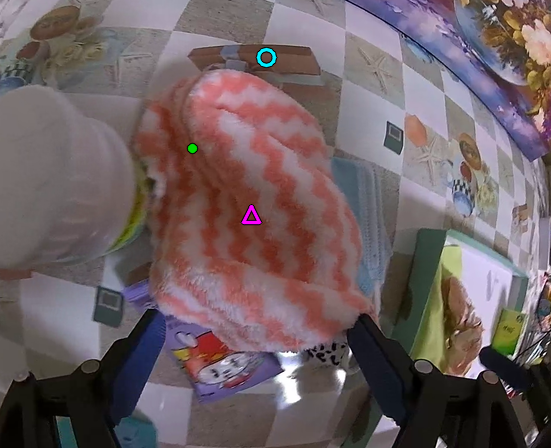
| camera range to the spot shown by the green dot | 11 centimetres. |
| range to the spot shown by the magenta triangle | 11 centimetres. |
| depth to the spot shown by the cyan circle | 17 centimetres. |
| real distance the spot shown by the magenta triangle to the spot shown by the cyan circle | 13 centimetres. |
